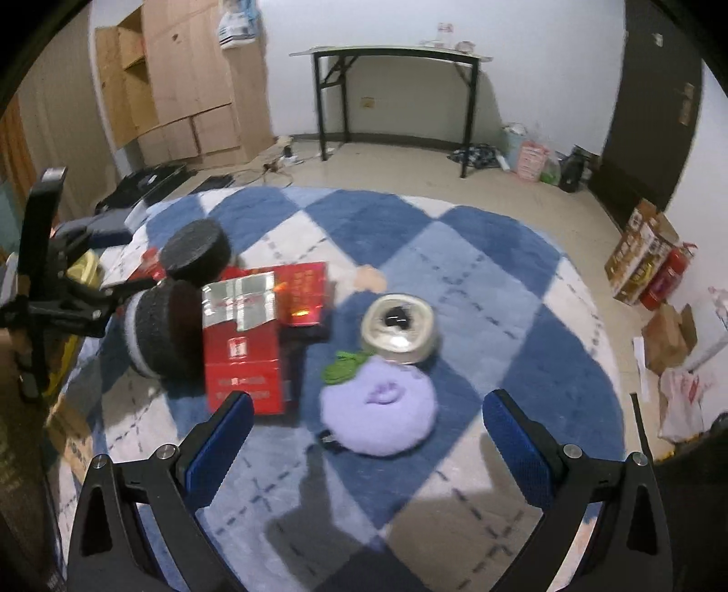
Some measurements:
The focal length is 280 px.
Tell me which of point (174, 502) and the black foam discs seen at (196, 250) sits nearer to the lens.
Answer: point (174, 502)
